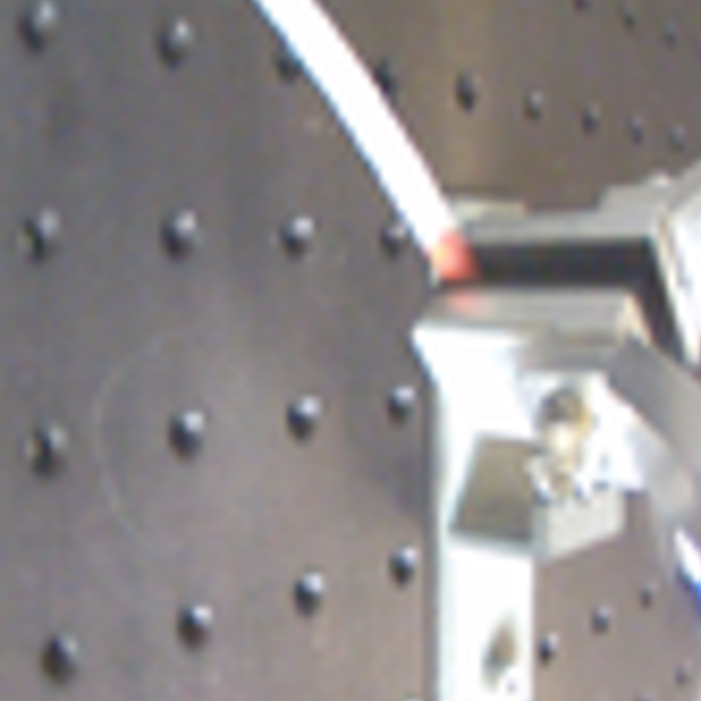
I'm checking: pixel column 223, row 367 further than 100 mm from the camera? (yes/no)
yes
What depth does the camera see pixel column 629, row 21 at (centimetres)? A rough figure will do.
Pixel column 629, row 21 sits about 25 cm away.
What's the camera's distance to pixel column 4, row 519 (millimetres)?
Approximately 125 mm.
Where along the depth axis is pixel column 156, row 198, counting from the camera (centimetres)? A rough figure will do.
About 14 cm.
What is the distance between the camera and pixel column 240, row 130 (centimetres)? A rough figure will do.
It's roughly 15 cm from the lens.
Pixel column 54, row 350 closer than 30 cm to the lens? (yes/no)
yes
